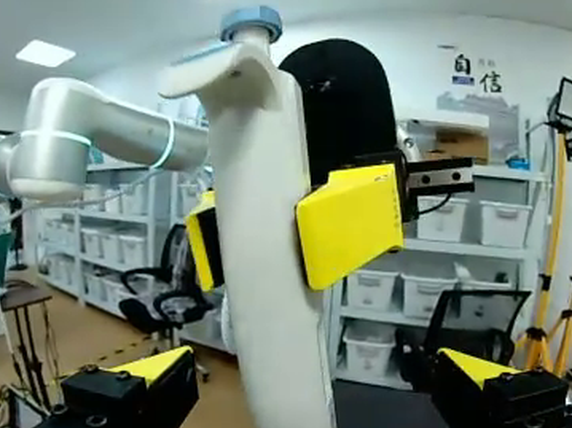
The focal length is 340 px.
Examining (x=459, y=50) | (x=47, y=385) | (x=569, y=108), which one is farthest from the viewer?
(x=459, y=50)

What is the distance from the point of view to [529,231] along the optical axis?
1629 mm

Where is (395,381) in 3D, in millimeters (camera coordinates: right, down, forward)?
(629, 974, 1711)

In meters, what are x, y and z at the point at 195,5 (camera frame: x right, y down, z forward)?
(-0.749, -1.650, 2.226)

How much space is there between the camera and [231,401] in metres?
1.680

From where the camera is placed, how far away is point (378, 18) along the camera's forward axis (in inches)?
86.87

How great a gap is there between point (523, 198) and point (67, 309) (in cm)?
399.9

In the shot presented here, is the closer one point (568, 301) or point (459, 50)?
point (568, 301)

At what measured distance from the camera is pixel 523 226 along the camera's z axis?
1424 millimetres

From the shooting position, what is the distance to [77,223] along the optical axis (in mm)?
2903

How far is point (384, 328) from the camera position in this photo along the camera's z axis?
1897mm

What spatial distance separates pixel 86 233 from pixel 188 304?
174.4 centimetres

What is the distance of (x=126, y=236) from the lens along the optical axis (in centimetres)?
259.4

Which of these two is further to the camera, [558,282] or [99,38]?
[99,38]

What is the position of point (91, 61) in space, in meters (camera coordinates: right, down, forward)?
(-2.266, -1.777, 3.120)

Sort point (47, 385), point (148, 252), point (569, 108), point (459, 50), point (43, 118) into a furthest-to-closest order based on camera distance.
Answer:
1. point (148, 252)
2. point (459, 50)
3. point (47, 385)
4. point (569, 108)
5. point (43, 118)

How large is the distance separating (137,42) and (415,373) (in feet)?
11.597

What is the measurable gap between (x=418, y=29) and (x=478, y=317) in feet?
6.697

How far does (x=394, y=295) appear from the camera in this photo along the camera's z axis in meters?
1.775

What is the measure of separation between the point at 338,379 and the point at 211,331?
931mm

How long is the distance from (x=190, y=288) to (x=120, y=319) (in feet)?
4.682

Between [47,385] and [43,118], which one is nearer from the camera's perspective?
[43,118]

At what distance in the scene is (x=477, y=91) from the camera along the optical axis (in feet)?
6.376
